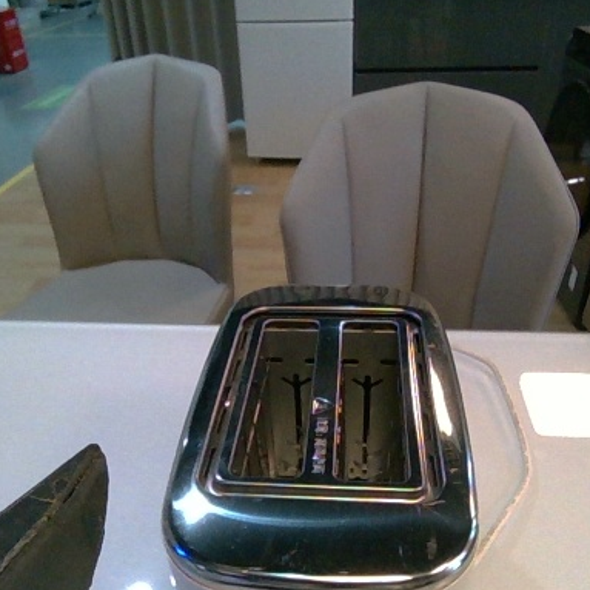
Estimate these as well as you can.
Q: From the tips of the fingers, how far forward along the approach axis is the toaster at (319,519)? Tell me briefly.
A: Looks like 124 millimeters.
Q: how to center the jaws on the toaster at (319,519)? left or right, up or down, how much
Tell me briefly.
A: Just 3 millimeters left and 143 millimeters down.
